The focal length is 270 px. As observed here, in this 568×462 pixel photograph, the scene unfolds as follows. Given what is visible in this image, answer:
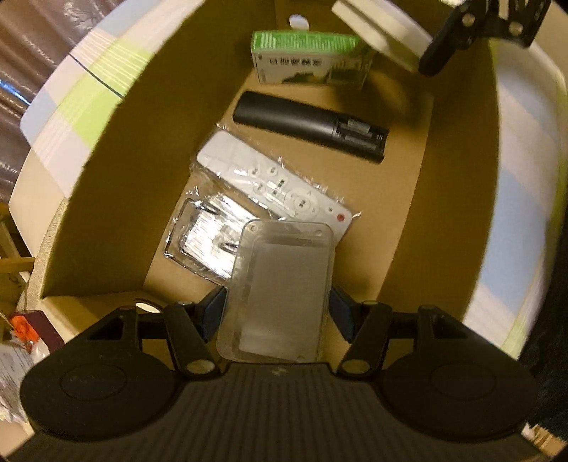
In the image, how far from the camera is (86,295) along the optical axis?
14.4cm

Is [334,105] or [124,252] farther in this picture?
[334,105]

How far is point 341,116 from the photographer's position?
0.239 metres

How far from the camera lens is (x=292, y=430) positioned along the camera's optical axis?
0.129 feet

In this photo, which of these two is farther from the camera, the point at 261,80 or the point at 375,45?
the point at 261,80

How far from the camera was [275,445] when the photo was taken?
0.035 m

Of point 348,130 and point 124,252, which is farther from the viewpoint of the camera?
point 348,130

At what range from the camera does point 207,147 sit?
227 millimetres

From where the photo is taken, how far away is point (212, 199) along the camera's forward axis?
231 mm

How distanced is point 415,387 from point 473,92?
217 mm

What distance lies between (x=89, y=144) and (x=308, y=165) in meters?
0.269

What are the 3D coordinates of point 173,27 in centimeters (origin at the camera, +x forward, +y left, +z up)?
(27.9, 15.2, 28.8)

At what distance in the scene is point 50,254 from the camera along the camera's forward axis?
0.109 m

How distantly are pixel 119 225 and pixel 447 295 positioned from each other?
213 millimetres

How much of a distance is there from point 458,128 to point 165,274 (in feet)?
0.951

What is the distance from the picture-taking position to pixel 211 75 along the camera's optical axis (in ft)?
0.633

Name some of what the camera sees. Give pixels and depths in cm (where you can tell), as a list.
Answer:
- clear case [280,288]
- black remote [305,124]: 23.9 cm
- white remote [273,181]: 22.6 cm
- open box [89,213]: 13.2 cm

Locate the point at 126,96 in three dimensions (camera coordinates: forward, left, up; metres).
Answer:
(0.122, 0.088, 0.076)
